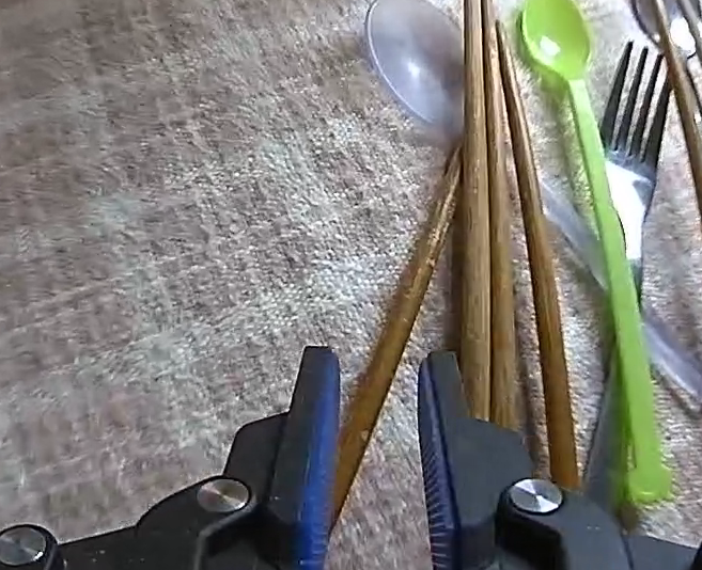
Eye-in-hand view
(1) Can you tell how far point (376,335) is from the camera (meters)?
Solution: Approximately 0.17 meters.
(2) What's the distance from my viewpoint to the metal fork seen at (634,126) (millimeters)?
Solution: Approximately 203 millimeters.
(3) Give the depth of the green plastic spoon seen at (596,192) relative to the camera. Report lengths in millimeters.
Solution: Approximately 182 millimeters.
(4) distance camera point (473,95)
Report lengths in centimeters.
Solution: Approximately 19 centimeters.
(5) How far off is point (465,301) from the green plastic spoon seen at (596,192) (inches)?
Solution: Approximately 2 inches.
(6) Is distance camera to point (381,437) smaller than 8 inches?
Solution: Yes.
